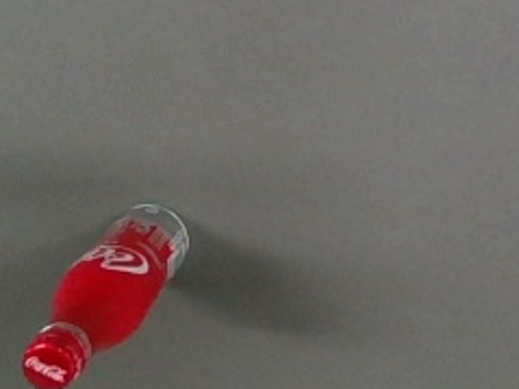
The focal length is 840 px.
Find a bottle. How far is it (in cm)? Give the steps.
Position in the image: (107, 292)
Opposite edges: (71, 267), (134, 330)
Size in the image = sqrt((134 - 71)^2 + (330 - 267)^2) = 89 px
Real size ≈ 5.0 cm
Distance from the camera = focal length * real size / size in the image = 840 * 5.0 / 89 = 47.2 cm
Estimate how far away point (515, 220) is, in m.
0.588
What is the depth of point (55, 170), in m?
0.580
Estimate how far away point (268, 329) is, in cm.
60.3
